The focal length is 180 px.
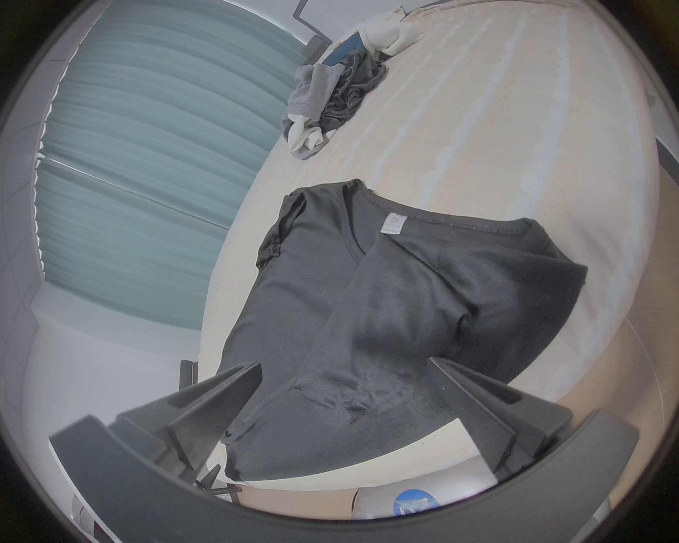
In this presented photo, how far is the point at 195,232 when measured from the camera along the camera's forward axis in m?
1.41

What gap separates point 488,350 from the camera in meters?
0.08

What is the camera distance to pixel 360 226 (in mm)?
185

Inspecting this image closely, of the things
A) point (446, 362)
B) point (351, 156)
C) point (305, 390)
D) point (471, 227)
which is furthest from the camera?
point (351, 156)

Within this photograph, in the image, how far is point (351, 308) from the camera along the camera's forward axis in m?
0.15

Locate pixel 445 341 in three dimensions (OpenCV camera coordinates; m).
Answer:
(0.061, 0.040, 0.093)

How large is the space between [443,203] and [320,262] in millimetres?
144

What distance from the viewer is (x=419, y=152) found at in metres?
0.15

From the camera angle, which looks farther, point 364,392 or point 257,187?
point 257,187

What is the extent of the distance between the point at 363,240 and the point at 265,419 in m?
0.27

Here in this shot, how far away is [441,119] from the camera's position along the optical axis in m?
0.14

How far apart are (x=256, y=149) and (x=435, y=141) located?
5.254 feet

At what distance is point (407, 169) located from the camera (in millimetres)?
160

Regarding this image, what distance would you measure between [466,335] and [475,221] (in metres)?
0.07

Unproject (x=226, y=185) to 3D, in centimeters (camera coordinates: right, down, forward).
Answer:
(-95.6, -72.4, 131.3)

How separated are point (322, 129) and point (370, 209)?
28.2 cm

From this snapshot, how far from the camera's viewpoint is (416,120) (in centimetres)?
16.8

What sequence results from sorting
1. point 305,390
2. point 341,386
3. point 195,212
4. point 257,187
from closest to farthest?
point 341,386 < point 305,390 < point 257,187 < point 195,212

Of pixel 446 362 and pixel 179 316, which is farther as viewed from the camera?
pixel 179 316

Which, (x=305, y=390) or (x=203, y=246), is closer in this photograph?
(x=305, y=390)

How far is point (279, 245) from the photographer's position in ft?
1.06

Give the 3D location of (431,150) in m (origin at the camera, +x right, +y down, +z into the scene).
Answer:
(0.089, -0.116, 0.144)

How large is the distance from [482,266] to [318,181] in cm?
28.7
